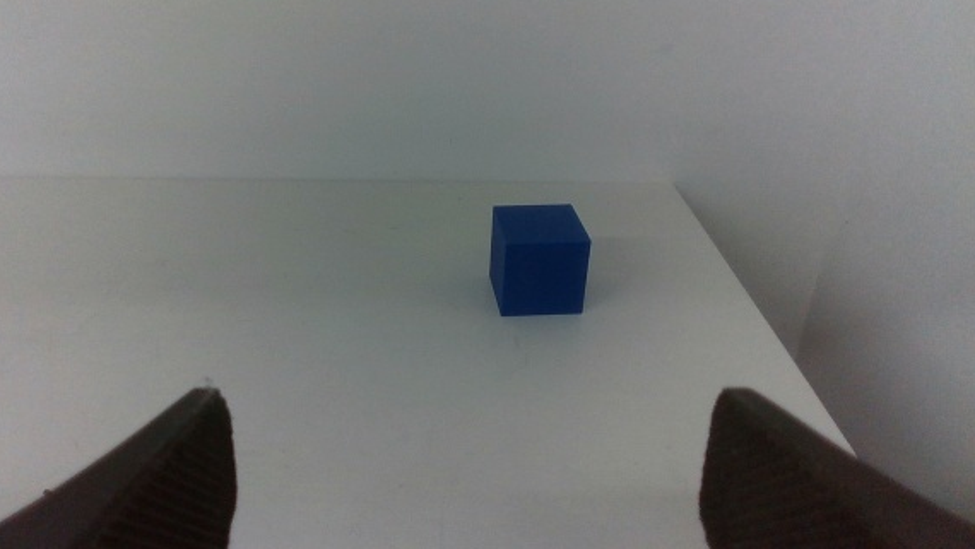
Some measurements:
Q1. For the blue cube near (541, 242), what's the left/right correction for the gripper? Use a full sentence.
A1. The off-center distance of the blue cube near (541, 242) from the gripper centerline is 6 centimeters to the right.

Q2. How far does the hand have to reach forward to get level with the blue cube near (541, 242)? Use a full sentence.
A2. The fingertips would draw even with the blue cube near (541, 242) after a forward move of 32 centimeters.

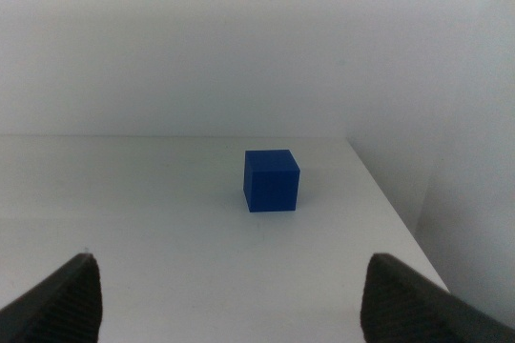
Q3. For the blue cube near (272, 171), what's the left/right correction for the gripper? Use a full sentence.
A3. The off-center distance of the blue cube near (272, 171) from the gripper centerline is 6 centimeters to the right.

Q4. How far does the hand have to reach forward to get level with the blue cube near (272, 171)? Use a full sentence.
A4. The fingertips would draw even with the blue cube near (272, 171) after a forward move of 32 centimeters.

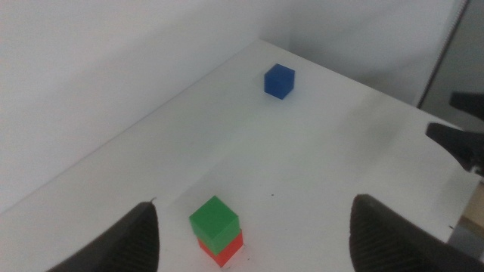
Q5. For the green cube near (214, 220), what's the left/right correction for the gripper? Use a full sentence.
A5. The off-center distance of the green cube near (214, 220) from the gripper centerline is 4 centimeters to the left.

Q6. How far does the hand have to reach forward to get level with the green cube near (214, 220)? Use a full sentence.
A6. The fingertips would draw even with the green cube near (214, 220) after a forward move of 30 centimeters.

